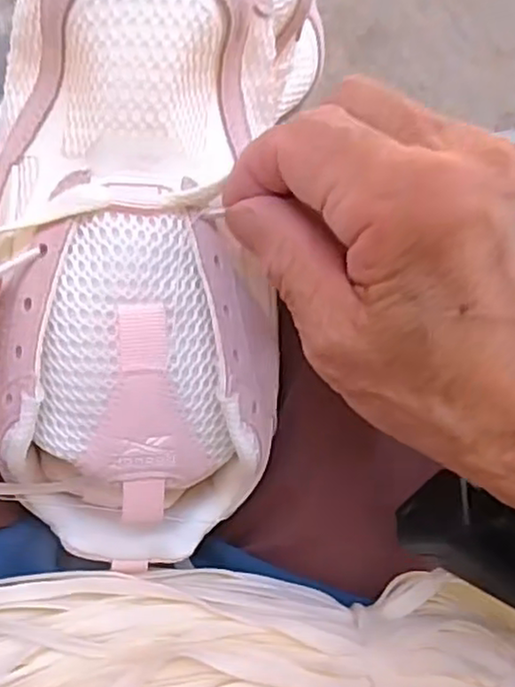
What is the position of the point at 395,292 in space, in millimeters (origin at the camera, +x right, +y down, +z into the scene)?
(32, -9, 184)

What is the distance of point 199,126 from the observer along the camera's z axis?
0.772 ft

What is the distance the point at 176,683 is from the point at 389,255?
0.166 meters

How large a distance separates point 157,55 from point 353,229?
75 mm

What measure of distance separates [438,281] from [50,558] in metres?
0.198

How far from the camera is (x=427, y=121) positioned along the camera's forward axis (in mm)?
201

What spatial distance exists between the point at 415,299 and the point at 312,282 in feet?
0.112

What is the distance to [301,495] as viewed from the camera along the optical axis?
0.289 metres

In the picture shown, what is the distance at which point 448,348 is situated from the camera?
184mm

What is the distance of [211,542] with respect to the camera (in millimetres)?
321

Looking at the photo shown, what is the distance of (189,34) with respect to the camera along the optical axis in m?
0.212

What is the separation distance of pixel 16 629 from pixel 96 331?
0.126 meters

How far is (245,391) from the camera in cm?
23.5

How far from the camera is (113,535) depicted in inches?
10.29

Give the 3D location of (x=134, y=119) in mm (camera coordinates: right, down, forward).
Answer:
(-38, -61, 212)

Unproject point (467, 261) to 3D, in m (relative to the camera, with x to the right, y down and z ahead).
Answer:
(0.047, -0.016, 0.179)

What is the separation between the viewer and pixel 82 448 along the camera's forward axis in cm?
22.2
